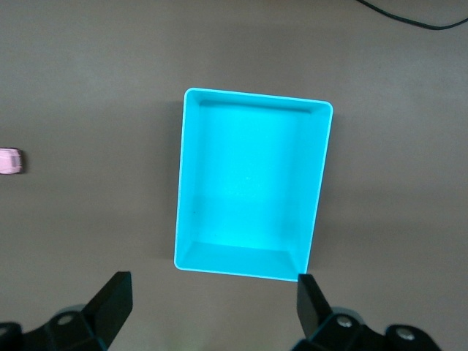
Relative to the hand, does the bin at 252,183 fall on the left or right? Answer: right
find the forward offset of the bin at 252,183 from the fingertips along the gripper's pointing direction
Report lengths in cm. Number only. Answer: 41.3
